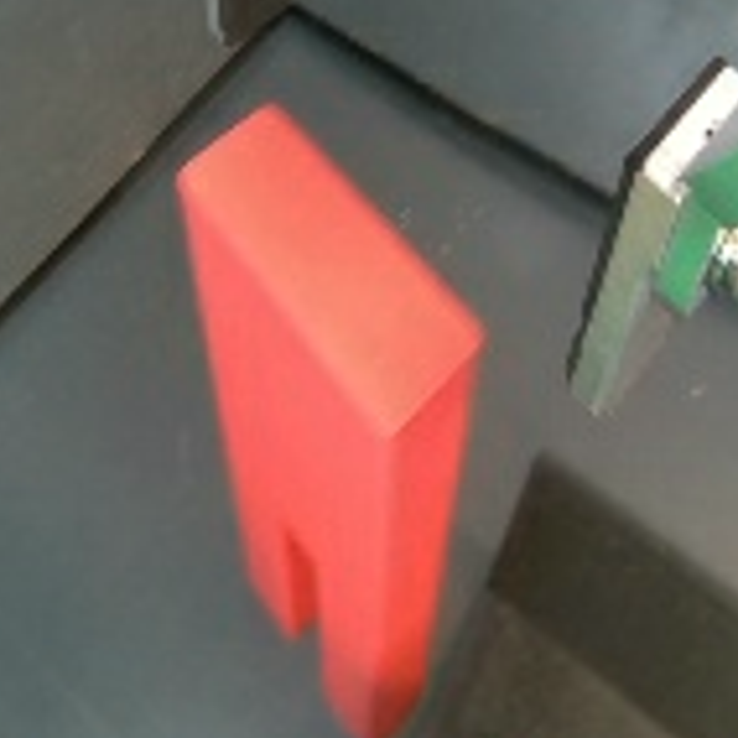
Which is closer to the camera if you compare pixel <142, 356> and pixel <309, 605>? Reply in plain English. Of pixel <142, 356> and pixel <309, 605>, the camera is closer to pixel <309, 605>.
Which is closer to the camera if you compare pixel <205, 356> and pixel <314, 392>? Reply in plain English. Of pixel <205, 356> and pixel <314, 392>, the camera is closer to pixel <314, 392>.
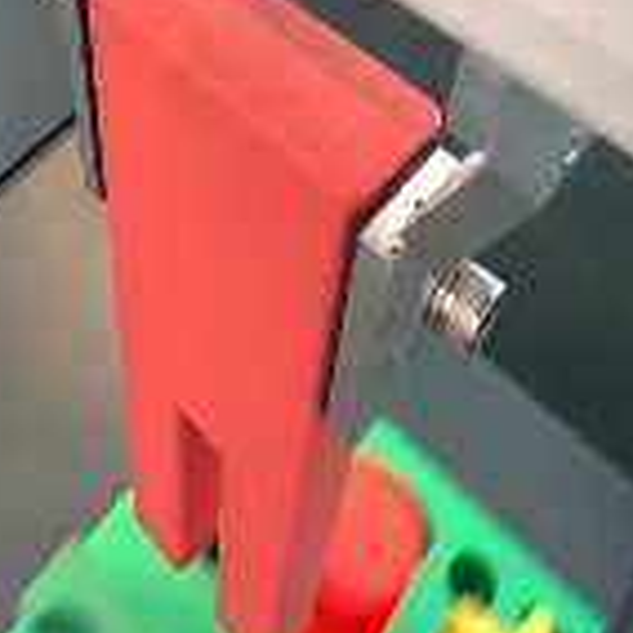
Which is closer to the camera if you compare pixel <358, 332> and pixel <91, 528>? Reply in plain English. Of pixel <358, 332> and pixel <91, 528>, the camera is closer to pixel <358, 332>.
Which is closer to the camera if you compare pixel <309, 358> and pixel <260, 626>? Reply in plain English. Of pixel <309, 358> and pixel <260, 626>, the camera is closer to pixel <309, 358>.
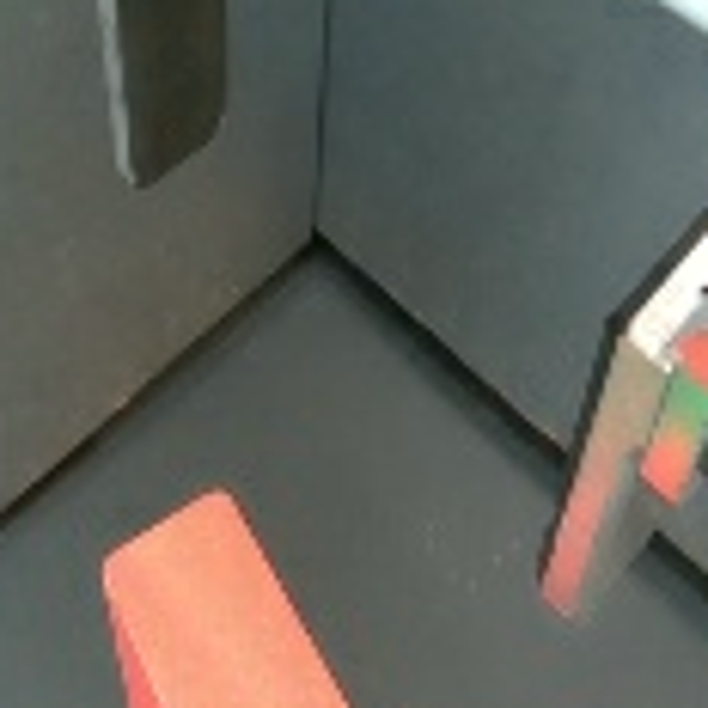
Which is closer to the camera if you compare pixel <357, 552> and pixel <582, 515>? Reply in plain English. Of pixel <357, 552> and pixel <582, 515>, the camera is closer to pixel <582, 515>.
